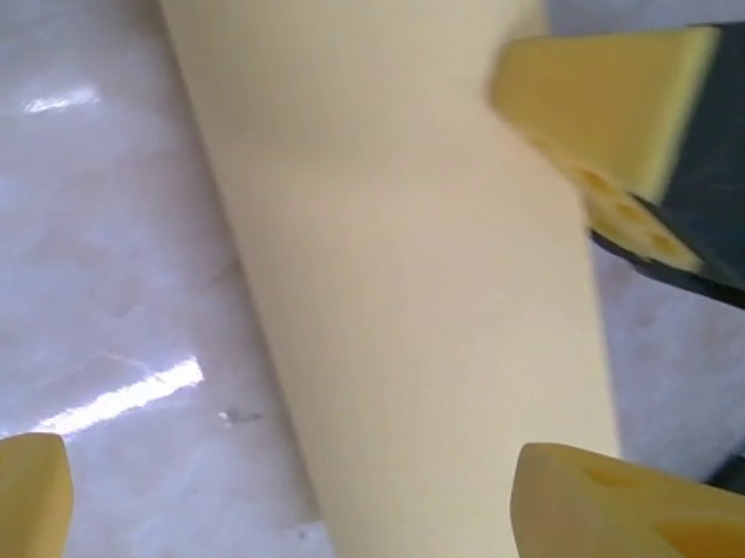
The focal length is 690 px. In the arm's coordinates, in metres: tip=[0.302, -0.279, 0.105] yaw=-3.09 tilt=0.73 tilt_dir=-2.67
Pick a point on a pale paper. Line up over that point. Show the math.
Pale paper: pixel (341, 11)
Going straight down, the gripper lands at: (47, 308)
Offset right in the image ≈ 0.043 m
Offset up in the image ≈ 0.068 m
Image right, in the arm's axes = (cos(yaw), sin(yaw)) = (cos(-3.09), sin(-3.09)) = (-0.999, -0.052)
Image up, in the arm's axes = (-sin(yaw), cos(yaw)) = (0.052, -0.999)
Move = offset right · image right + offset up · image up = 0.043 · (-0.999, -0.052) + 0.068 · (0.052, -0.999) = (-0.039, -0.070) m
New position = tip + move = (0.302, -0.279) + (-0.039, -0.070) = (0.263, -0.349) m
Distance to move = √((-0.039)² + (-0.070)²) = 0.080 m
Lined up before the move (within 0.02 m)? 0.080 ≥ 0.02, so no
